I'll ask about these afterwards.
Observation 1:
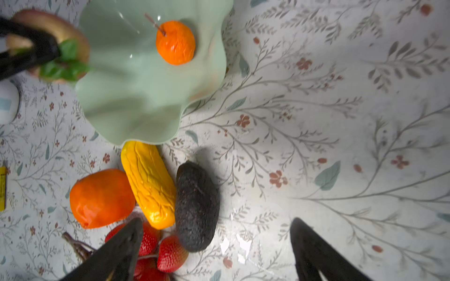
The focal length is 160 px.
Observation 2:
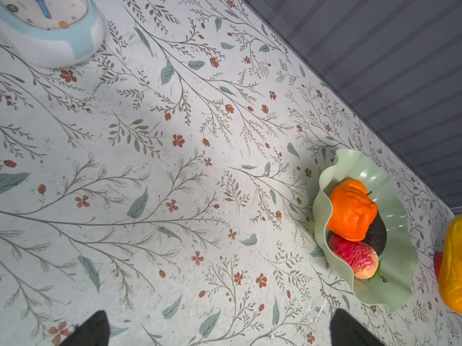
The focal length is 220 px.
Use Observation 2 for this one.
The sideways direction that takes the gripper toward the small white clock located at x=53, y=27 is left.
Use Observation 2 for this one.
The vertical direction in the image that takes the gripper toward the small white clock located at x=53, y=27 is up.
